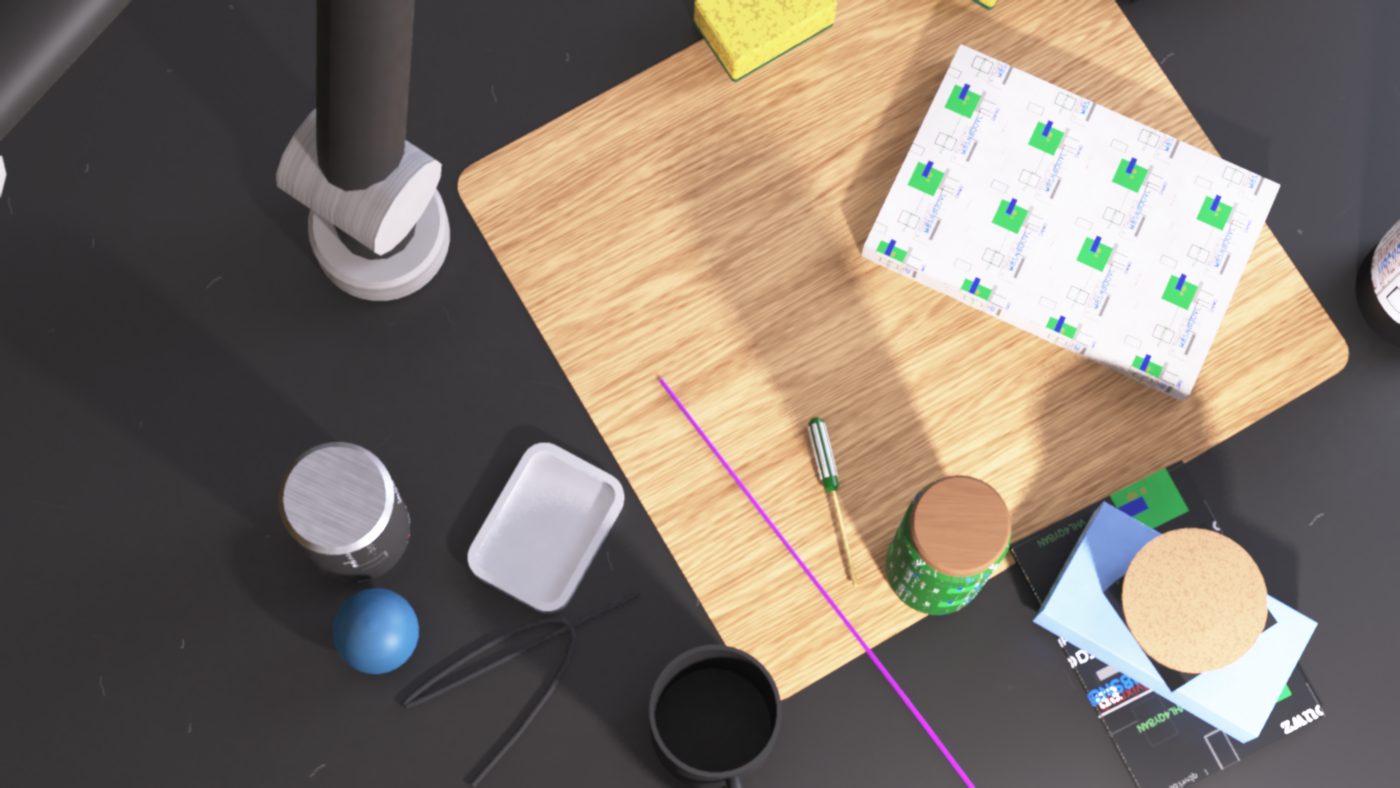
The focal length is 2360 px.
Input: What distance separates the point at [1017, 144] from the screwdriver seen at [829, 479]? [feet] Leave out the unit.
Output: 0.9
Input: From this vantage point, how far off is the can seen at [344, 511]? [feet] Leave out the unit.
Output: 5.0
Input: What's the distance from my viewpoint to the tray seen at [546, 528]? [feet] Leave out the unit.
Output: 5.3
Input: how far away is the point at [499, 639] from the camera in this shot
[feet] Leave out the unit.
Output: 5.2
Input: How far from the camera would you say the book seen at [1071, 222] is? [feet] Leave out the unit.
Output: 5.4
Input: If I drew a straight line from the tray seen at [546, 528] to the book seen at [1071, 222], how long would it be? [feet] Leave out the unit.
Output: 1.4
